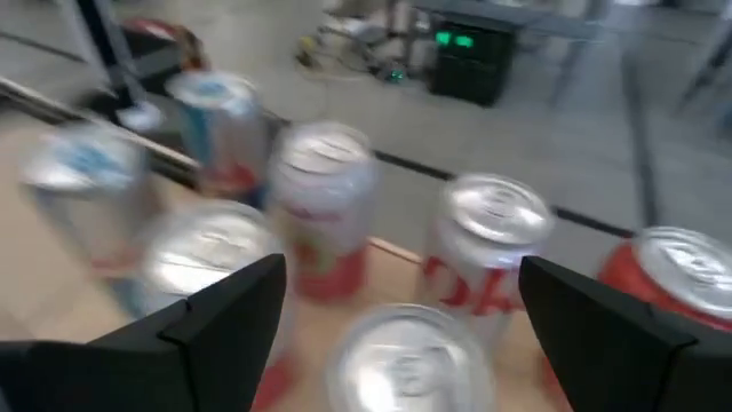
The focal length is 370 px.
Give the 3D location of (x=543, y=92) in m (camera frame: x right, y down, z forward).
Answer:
(1.365, -0.920, 2.943)

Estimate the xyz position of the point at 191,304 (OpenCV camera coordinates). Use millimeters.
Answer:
(-35, 19, 71)

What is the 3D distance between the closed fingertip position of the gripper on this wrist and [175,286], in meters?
0.099

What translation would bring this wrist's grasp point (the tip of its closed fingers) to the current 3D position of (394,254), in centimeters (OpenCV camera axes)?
(0.8, 2.4, 22.1)

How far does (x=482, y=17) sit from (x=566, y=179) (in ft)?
3.746

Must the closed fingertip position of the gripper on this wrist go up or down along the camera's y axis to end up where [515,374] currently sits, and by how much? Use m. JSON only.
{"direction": "down", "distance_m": 0.089}

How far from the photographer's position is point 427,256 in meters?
0.210

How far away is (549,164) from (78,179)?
236.1 centimetres

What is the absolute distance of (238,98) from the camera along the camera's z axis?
244mm

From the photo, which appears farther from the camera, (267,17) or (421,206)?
(267,17)

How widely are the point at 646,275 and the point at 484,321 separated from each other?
8.1 cm

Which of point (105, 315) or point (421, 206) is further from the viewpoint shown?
point (421, 206)

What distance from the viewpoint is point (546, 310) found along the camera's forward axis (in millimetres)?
92

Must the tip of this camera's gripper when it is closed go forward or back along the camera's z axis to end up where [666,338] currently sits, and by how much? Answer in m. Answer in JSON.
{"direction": "back", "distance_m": 0.048}

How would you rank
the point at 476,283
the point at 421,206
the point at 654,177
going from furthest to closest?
the point at 654,177 > the point at 421,206 > the point at 476,283

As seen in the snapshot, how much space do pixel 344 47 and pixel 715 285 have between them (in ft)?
11.454

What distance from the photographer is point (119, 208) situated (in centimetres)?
19.0

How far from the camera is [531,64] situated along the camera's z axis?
3.221 metres

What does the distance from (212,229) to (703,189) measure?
9.254ft

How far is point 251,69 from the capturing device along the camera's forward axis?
286.0 cm

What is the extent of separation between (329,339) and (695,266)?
0.688ft

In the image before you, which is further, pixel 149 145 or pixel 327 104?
pixel 327 104

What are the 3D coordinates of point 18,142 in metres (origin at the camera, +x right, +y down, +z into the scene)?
(-0.457, -0.083, 0.472)

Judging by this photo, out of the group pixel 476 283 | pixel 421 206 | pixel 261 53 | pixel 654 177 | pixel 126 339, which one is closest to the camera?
pixel 126 339

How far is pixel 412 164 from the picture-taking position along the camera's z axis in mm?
2061

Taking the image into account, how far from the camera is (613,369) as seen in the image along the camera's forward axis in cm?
7.1

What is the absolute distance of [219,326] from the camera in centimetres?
6.8
